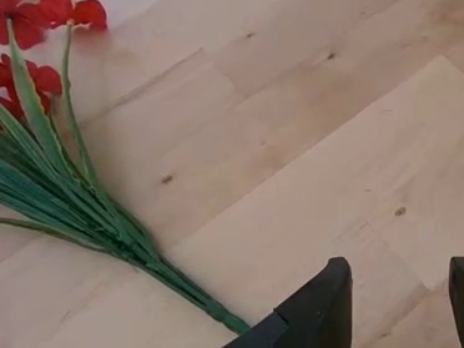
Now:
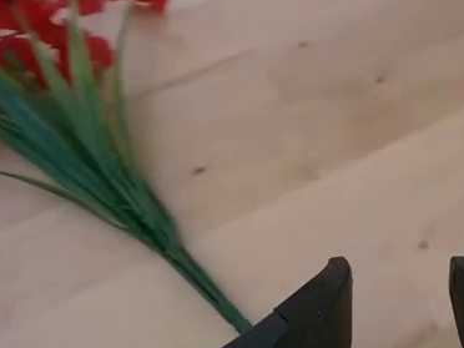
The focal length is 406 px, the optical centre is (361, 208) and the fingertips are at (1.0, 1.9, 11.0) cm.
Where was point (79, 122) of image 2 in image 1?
[37, 155]
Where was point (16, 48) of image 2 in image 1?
out of view
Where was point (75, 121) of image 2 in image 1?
[33, 154]
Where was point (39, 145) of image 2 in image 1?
[3, 184]
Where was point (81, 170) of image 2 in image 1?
[49, 201]
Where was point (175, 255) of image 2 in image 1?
[155, 265]
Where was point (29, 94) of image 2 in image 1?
out of view
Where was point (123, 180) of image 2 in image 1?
[91, 203]
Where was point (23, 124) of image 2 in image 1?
out of view
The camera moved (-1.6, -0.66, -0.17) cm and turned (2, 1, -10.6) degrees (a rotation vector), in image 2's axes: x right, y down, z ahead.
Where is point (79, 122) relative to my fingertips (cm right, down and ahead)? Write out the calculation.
In image 1: (37, 155)
Lens distortion: small
Without the rotation = (37, 155) rotated by (-2, -1, 10.6) degrees = (42, 109)
Parallax in x = 42 − 79 = -37 px
Pixels from centre = 42 − 361 = -319 px
Depth = (focal length × move right − pixels from centre × move ahead) ÷ parallax = (406 × (-1.6) − (-319) × (-0.17)) ÷ (-37) = (-649.6 − 54.23) ÷ (-37) = -703.83 ÷ (-37) = 19.0 cm
Right of the camera ≈ -13.4 cm
Down from the camera ≈ -4.1 cm
Offset = (right, down, depth) − fingertips = (-13.4, -4.1, 19.0) − (1.0, 1.9, 11.0) = (-14.4, -6.0, 8.0) cm
Would closing now pinch that exact spot? no
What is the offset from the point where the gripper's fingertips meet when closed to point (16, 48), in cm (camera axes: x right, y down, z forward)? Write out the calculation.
In image 1: out of view, so can't triangulate
Estimated depth ≈ 20.0 cm
Right of the camera ≈ -17.2 cm
Down from the camera ≈ -8.1 cm
Offset = (right, down, depth) − fingertips = (-17.2, -8.1, 20.0) − (1.0, 1.9, 11.0) = (-18.2, -10.0, 9.0) cm
Would closing now pinch that exact spot? no
